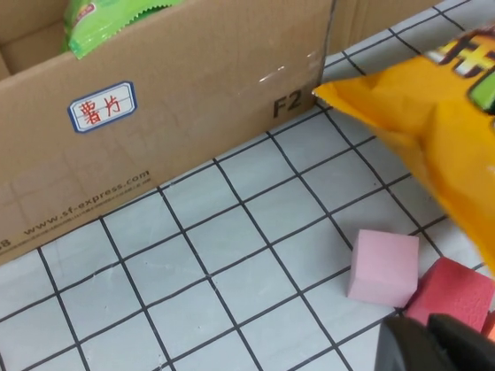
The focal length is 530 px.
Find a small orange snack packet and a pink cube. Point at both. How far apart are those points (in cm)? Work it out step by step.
Small orange snack packet: at (429, 105), depth ≈ 33.1 cm
Pink cube: at (385, 257), depth ≈ 33.6 cm
Gap across the image ≈ 9.7 cm
Depth gap = 33.6 - 33.1 = 0.5 cm
Total distance = sqrt(gap across the image^2 + depth gap^2) = sqrt(9.7^2 + 0.5^2) = 9.7 cm
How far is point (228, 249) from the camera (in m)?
0.384
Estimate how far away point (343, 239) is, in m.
0.382
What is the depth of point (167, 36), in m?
0.288
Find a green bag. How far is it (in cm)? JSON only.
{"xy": [92, 21], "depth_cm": 27.5}
